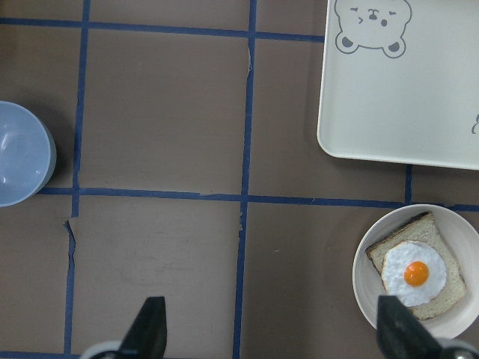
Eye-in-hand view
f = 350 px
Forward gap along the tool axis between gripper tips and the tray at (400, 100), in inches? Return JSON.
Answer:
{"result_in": 14.4}
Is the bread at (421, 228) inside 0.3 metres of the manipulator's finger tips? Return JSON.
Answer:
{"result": false}
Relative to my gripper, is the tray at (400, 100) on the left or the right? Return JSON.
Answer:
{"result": "right"}
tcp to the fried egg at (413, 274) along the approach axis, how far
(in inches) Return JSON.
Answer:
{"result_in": 12.0}
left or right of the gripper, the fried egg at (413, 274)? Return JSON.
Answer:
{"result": "right"}
